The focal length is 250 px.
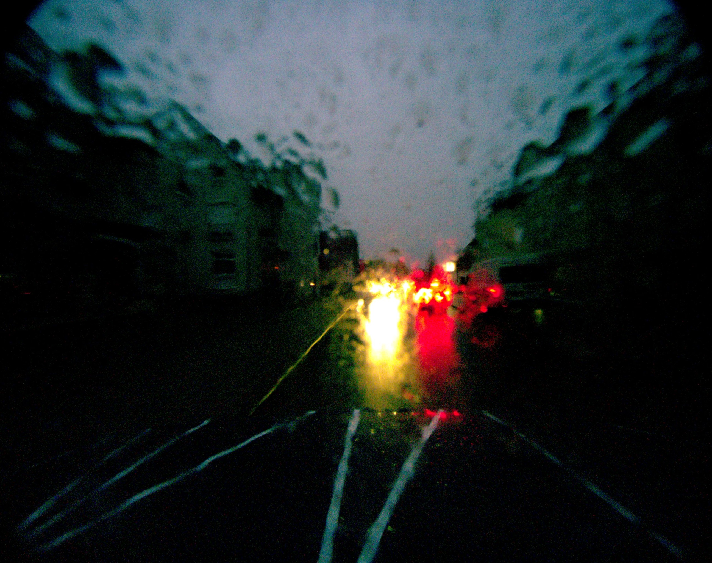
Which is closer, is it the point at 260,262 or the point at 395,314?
the point at 395,314

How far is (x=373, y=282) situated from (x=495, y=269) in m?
36.3

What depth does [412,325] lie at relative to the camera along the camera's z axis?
30.8 feet

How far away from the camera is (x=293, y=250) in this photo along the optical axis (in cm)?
1935

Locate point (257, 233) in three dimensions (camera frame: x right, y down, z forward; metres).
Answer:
(-6.87, -3.46, 17.14)

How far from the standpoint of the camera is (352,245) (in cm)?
3466

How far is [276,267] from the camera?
19.5m

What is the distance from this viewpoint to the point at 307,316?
12.3m

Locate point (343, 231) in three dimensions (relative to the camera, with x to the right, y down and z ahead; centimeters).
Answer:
(-198, -763, 3651)

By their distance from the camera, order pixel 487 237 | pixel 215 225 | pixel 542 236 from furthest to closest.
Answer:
1. pixel 487 237
2. pixel 215 225
3. pixel 542 236

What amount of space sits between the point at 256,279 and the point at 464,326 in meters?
13.5

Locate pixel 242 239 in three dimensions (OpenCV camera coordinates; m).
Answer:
(-7.61, -2.96, 16.57)

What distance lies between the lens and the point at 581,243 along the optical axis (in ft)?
38.5

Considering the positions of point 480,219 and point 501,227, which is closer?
point 501,227

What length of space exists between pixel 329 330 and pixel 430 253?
3570 cm

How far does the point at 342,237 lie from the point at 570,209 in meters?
27.0

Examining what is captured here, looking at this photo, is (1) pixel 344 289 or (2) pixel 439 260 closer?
(1) pixel 344 289

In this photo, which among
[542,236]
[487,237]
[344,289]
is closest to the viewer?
[542,236]

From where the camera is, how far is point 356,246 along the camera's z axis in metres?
38.1

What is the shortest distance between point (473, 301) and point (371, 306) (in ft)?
20.9

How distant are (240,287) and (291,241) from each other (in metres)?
5.15

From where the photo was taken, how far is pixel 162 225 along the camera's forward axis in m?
17.0

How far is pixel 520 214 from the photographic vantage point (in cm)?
1738
